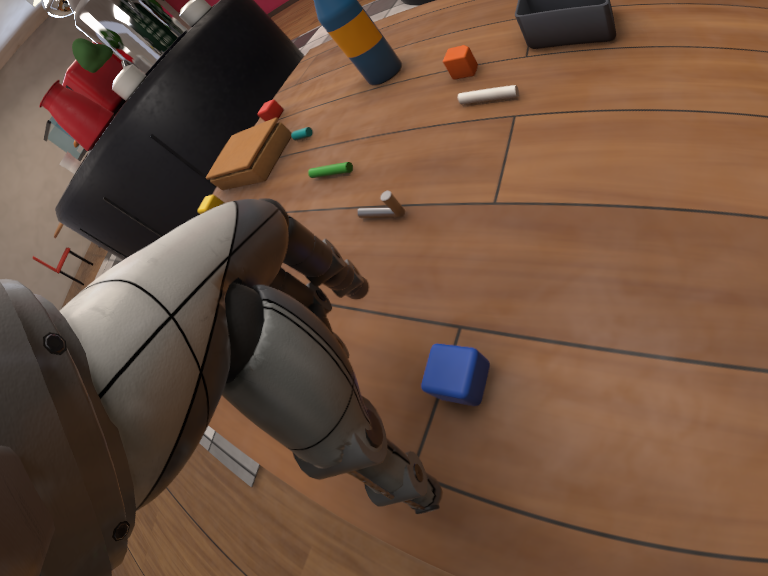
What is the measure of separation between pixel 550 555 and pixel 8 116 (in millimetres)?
8278

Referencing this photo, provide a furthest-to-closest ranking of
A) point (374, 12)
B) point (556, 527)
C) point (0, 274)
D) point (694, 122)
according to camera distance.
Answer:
point (0, 274), point (374, 12), point (694, 122), point (556, 527)

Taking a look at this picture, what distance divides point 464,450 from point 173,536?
1946 millimetres

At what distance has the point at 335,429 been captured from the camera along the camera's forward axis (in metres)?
0.096

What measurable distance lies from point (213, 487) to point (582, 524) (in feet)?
5.495

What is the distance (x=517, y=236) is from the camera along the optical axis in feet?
0.843

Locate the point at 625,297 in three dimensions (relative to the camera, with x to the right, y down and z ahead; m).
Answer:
(0.143, 0.006, 0.198)

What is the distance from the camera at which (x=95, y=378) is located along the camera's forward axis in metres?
0.047

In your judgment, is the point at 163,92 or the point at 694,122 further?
the point at 163,92

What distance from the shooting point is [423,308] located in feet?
0.897

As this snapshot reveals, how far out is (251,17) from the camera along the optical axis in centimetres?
213.7

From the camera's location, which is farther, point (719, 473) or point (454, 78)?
point (454, 78)

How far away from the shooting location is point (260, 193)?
1.620ft

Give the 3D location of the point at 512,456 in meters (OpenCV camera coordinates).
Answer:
(0.072, 0.095, 0.195)

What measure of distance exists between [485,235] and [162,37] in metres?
2.516

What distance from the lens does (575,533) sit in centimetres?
15.6

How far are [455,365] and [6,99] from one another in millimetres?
8289

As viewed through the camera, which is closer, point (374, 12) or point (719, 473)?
point (719, 473)

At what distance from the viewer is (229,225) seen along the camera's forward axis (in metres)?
0.097

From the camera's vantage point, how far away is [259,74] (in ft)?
7.188

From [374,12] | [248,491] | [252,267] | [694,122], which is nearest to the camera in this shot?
[252,267]

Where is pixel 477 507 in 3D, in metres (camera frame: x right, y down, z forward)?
(0.053, 0.125, 0.191)

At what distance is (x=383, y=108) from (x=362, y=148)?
0.218ft
